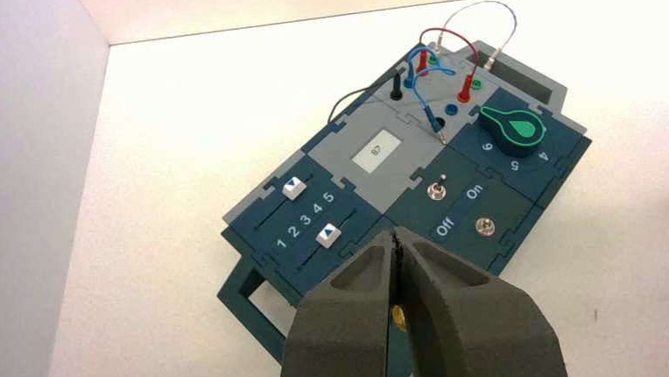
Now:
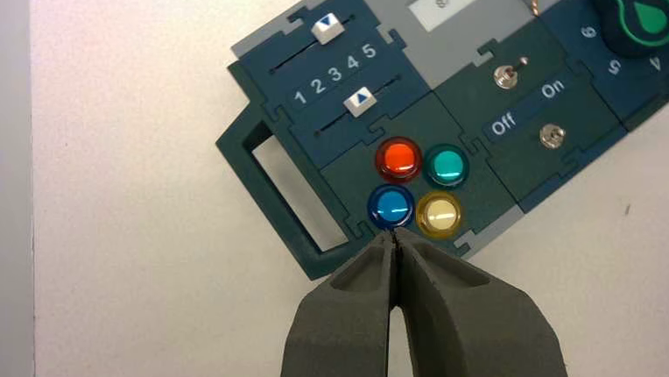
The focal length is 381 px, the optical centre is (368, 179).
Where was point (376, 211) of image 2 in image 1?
hidden
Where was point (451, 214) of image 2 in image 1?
hidden
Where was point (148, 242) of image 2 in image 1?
out of view
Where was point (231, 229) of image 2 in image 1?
[231, 369]
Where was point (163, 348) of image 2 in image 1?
out of view
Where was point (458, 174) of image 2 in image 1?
hidden
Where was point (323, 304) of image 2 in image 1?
on the gripper
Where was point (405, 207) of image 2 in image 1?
hidden
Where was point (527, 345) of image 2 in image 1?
on the gripper
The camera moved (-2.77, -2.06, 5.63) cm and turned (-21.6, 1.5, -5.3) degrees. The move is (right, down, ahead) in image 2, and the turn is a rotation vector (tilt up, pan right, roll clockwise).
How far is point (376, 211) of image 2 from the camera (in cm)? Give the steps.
Match in image 1: hidden, so can't triangulate
Depth by eye ≈ 25.5 cm
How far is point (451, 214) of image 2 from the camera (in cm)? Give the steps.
Match in image 1: hidden, so can't triangulate
Depth by eye ≈ 25.6 cm
